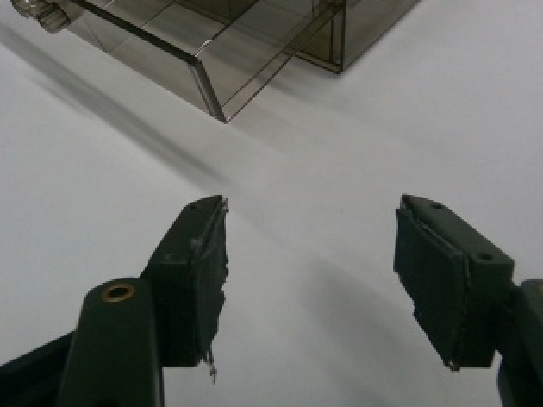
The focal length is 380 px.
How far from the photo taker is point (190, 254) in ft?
0.24

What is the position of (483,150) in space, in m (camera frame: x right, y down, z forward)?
(0.093, -0.023, 0.160)

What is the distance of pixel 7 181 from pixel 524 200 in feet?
0.76

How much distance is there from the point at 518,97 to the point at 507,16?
0.07 meters

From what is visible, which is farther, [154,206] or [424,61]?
[424,61]

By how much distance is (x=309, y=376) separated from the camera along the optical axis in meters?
0.12

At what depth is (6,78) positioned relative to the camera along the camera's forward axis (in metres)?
0.23

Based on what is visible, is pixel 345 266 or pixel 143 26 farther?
pixel 143 26

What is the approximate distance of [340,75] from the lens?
195 millimetres

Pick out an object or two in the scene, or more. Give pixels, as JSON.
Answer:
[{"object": "drawer", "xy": [200, 38]}]

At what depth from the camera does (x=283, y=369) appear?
0.411 feet

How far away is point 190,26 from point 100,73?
6.2cm

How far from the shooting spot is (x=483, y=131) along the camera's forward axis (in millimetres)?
166

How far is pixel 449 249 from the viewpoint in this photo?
74 mm

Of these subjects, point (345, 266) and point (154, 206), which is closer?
point (345, 266)

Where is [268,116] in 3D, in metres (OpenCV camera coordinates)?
(-0.002, -0.043, 0.186)

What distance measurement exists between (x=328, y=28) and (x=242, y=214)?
98 mm

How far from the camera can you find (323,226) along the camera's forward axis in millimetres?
151
